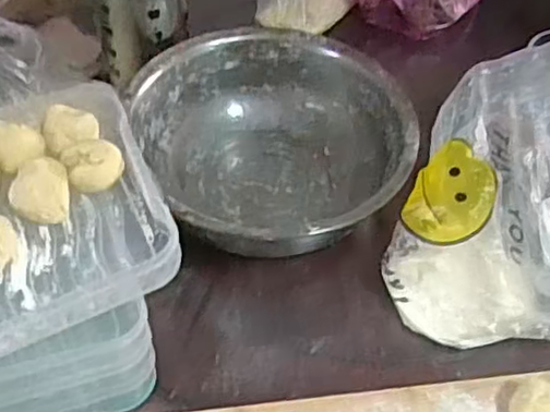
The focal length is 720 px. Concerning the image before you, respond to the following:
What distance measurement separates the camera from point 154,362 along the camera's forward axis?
0.61m

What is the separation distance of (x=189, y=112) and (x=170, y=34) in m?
0.09

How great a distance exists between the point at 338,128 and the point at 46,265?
0.37 metres

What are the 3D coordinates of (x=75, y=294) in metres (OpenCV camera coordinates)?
(-0.148, 0.066, 0.541)

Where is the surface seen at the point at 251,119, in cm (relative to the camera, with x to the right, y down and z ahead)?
(-2.7, -9.9, 82.0)

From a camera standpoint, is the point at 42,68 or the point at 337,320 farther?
the point at 42,68

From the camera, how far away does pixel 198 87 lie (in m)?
0.79

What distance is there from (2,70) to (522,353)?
1.793 ft

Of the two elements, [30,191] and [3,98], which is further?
[3,98]

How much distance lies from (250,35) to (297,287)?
288mm

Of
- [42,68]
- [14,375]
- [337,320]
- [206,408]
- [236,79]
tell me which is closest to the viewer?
[14,375]

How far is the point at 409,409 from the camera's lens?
589mm

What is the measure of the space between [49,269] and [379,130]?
1.217 ft

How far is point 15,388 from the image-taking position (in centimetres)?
55.0

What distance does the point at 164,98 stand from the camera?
2.489 ft

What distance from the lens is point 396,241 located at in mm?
640

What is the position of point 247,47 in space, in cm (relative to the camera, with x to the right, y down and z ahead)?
(-3.0, -17.5, 79.4)

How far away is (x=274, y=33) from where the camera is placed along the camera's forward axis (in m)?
0.79

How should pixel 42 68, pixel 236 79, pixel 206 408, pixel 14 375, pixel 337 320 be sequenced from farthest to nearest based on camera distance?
1. pixel 236 79
2. pixel 42 68
3. pixel 337 320
4. pixel 206 408
5. pixel 14 375

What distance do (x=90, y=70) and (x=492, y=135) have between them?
48.0 cm

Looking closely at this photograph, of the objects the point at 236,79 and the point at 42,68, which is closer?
the point at 42,68

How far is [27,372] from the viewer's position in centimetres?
55.1

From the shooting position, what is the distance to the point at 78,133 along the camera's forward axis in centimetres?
61.7
